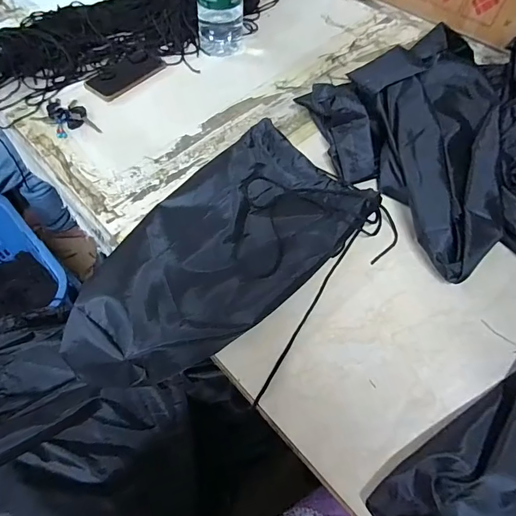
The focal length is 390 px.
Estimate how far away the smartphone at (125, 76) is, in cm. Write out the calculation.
Edge pixels: (93, 93), (154, 56)
Actual span across the view ≈ 14.2 cm
Apparent span = √((154 - 93)² + (93 - 56)²) = 71 px
Depth = focal length × actual span / apparent span = 390 × 14.2 / 71 = 78.0 cm
